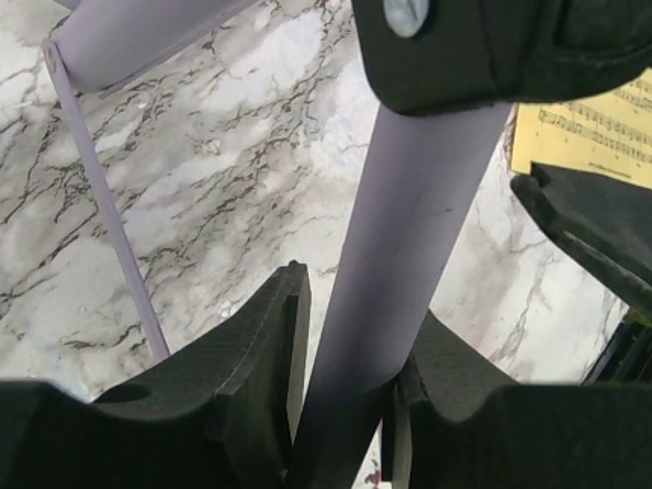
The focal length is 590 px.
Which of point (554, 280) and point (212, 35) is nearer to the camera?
point (212, 35)

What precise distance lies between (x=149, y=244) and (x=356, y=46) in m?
0.139

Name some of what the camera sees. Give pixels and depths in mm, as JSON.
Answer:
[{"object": "pole", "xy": [409, 246], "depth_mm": 69}]

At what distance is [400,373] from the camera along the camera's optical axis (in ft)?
0.297

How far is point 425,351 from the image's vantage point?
0.092 m

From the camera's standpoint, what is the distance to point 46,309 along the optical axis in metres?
0.221

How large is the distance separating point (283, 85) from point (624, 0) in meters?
0.238

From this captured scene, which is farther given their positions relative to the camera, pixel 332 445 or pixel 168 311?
pixel 168 311

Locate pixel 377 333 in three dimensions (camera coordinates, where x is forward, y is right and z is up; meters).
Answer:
(0.081, 0.007, -0.012)

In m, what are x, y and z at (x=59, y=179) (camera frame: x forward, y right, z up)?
(0.221, -0.097, 0.024)

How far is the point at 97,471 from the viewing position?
1.87 inches

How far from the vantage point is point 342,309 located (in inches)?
3.23

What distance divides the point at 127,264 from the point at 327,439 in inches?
6.24

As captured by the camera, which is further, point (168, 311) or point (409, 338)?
point (168, 311)

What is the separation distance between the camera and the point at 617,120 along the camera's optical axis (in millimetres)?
418

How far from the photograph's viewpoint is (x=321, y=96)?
28.0 cm

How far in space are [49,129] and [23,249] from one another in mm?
44

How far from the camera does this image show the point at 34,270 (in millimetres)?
218
